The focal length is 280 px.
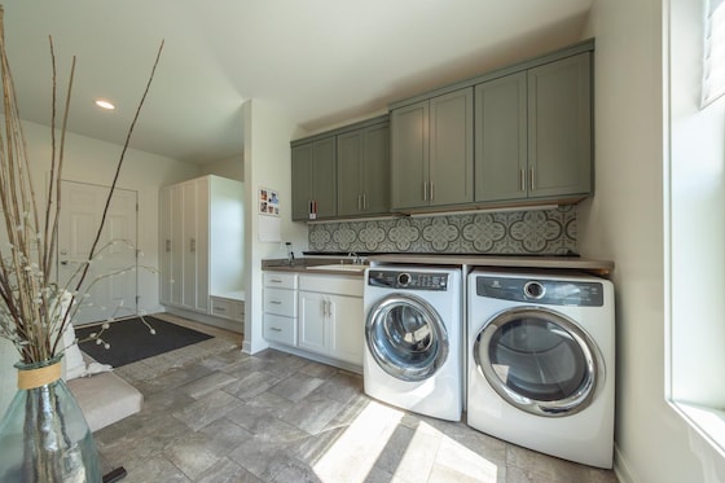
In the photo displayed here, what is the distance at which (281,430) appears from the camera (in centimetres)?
147

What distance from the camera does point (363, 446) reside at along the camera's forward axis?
1.36 metres

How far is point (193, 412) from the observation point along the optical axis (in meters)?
1.63

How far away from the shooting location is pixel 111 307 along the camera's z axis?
3.54m

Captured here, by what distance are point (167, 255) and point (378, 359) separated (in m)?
3.60

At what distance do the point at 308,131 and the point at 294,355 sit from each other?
93.9 inches

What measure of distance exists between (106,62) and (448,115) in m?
2.56

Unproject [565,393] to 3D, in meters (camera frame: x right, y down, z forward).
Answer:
(0.95, 0.71, 1.24)

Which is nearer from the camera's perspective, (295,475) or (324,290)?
(295,475)

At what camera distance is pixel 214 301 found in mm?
3324

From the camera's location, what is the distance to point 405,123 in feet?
7.44

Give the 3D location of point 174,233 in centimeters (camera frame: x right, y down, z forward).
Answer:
(-252, -9, 384)

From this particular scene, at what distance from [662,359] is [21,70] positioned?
4.23 metres

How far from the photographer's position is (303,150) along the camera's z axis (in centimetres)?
296

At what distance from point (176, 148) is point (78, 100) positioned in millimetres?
1233

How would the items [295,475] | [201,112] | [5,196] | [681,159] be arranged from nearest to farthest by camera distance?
[5,196] → [681,159] → [295,475] → [201,112]

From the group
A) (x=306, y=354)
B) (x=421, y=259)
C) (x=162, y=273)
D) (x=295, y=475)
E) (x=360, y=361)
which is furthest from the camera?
(x=162, y=273)

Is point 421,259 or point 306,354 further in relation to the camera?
point 306,354

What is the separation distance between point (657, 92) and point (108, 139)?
502 cm

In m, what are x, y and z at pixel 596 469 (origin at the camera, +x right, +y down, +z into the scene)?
(1.05, 1.02, 1.17)

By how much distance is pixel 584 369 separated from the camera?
3.92 feet

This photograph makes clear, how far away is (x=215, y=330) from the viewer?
10.5 feet

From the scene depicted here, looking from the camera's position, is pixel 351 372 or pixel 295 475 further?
pixel 351 372
